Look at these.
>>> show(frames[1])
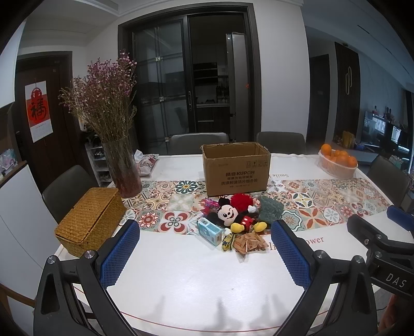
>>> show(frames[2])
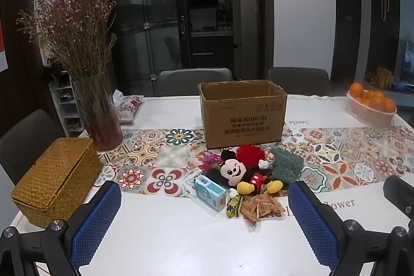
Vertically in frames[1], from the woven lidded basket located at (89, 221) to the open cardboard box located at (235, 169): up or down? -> up
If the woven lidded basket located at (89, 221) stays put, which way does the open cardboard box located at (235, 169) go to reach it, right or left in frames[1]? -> left
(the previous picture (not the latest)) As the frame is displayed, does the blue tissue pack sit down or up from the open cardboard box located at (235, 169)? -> down
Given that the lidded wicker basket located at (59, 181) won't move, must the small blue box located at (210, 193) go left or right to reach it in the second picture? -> left
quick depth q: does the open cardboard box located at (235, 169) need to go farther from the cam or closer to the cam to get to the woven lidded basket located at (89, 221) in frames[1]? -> closer
